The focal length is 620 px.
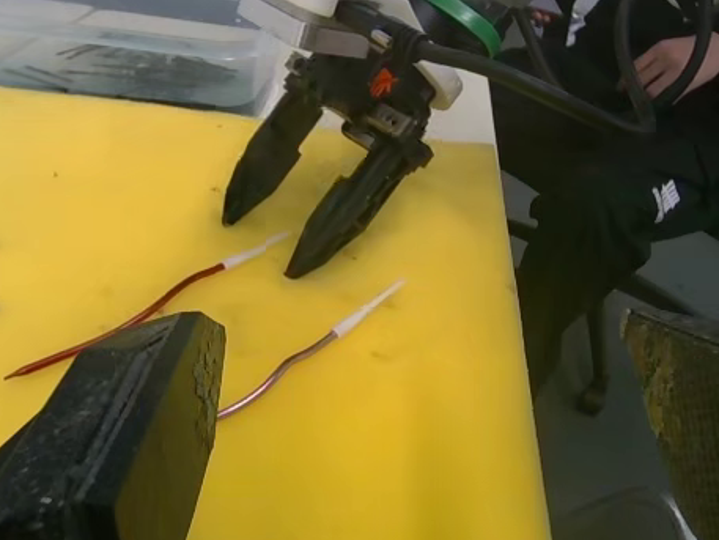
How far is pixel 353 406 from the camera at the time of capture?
221 mm

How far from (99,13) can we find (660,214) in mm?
790

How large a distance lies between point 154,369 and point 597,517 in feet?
1.173

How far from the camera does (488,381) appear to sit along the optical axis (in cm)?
23.8

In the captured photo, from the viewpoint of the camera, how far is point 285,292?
268 millimetres

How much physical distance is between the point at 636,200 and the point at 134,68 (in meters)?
0.751

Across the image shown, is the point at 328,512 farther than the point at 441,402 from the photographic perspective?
No

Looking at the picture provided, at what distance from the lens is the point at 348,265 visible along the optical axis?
0.288 meters

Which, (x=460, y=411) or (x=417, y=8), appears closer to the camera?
(x=460, y=411)

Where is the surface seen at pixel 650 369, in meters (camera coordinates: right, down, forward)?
(0.044, 0.015, 0.092)

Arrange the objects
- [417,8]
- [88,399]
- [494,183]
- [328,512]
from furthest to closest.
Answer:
1. [494,183]
2. [417,8]
3. [328,512]
4. [88,399]

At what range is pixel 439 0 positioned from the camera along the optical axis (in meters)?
0.275

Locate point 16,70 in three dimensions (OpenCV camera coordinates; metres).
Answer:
(-0.237, -0.138, 0.431)

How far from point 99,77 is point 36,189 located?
5.46 inches

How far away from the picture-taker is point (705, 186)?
945 mm

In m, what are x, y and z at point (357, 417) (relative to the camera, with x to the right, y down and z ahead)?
(0.000, 0.052, 0.217)

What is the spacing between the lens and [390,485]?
196 millimetres

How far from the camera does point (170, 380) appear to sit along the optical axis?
73mm

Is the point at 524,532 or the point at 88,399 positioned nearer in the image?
the point at 88,399

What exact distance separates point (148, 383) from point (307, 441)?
143 millimetres

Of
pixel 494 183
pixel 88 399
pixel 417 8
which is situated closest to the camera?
pixel 88 399

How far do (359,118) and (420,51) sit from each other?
0.046 metres

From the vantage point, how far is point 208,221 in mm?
306
